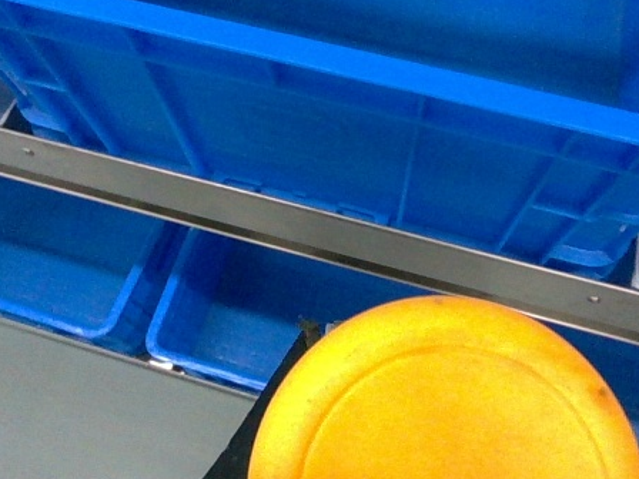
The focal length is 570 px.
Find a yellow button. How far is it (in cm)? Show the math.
Position in the image: (451, 432)
Edge pixels: (260, 423), (629, 423)
Span in pixels = 629 - 260 = 369 px
True span ≈ 4.2 cm
Distance from the camera = focal length * true span / span in pixels = 570 * 4.2 / 369 = 6.5 cm
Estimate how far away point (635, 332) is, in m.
0.375
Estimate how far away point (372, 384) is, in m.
0.064
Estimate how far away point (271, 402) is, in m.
0.068
